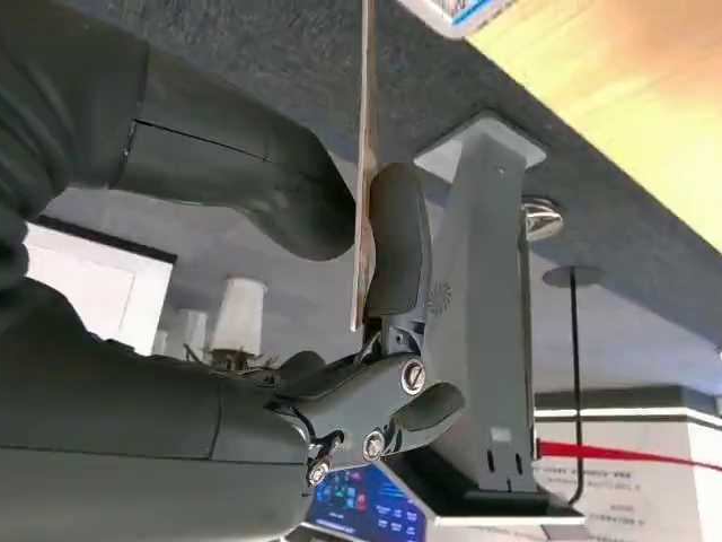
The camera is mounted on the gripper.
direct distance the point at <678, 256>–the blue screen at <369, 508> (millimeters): 6749
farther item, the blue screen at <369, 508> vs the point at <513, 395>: blue screen at <369, 508>
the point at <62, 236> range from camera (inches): 95.0
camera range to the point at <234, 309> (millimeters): 2884
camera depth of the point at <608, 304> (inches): 111.0
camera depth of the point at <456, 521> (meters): 0.974
